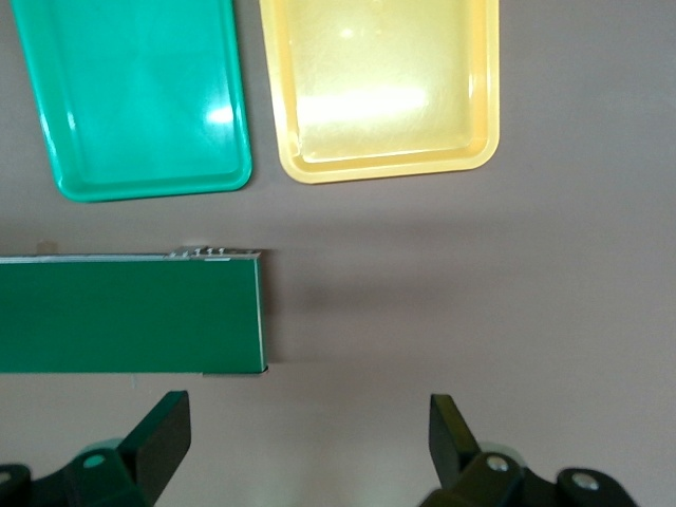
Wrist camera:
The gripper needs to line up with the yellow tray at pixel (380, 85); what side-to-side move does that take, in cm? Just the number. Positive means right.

6

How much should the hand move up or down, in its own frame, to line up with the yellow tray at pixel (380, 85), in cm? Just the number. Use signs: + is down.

-23

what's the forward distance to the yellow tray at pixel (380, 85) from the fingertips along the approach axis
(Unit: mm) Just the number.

363

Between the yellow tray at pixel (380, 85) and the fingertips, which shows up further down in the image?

the fingertips

